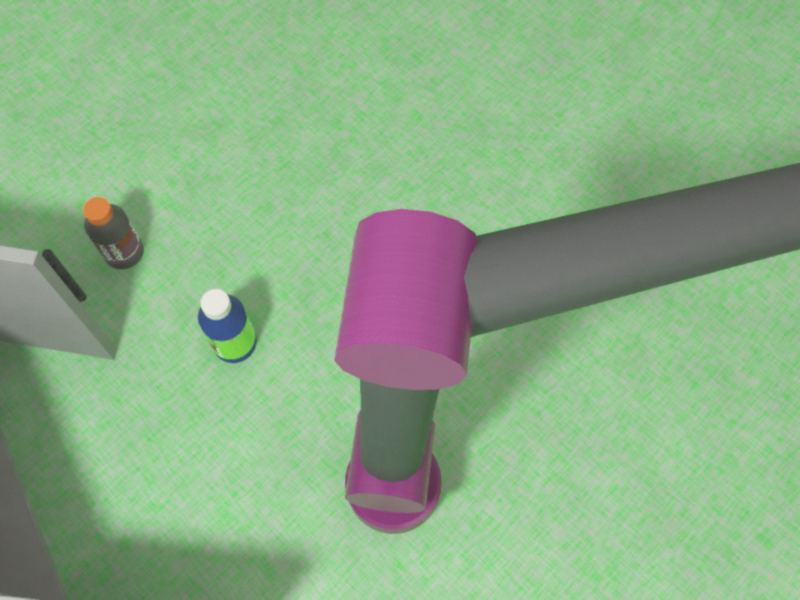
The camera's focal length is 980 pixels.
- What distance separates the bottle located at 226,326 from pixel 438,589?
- Somewhere around 361 millimeters.
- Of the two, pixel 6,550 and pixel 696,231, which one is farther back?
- Pixel 6,550.
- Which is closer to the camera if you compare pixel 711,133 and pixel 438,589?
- It's pixel 438,589.
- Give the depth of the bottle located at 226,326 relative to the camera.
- Approximately 1062 millimeters.
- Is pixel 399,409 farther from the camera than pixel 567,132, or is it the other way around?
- Pixel 567,132, by depth.
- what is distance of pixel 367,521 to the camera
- Its depth is about 1038 millimeters.
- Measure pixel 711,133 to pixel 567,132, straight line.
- Approximately 184 millimeters.
